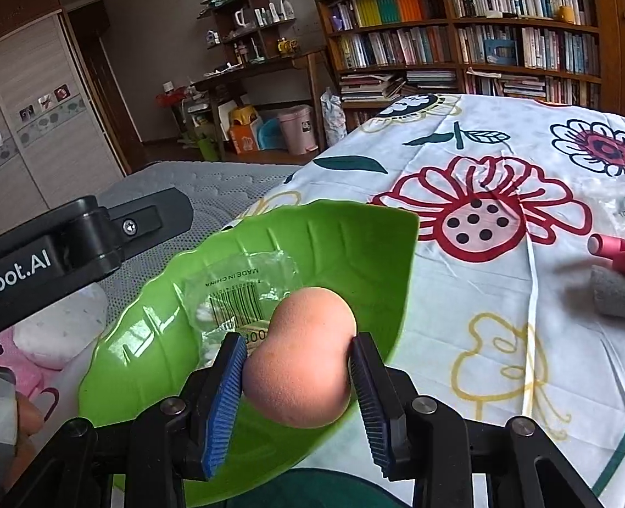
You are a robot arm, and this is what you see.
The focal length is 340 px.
camera depth of the green leaf-shaped bowl @ (354, 251): 23.8 centimetres
camera depth of the peach makeup sponge @ (305, 356): 10.3 centimetres
camera depth of the point at (140, 35): 300.6 centimetres
camera depth of the point at (55, 168): 234.0 centimetres
camera depth of the point at (108, 174): 277.3 centimetres
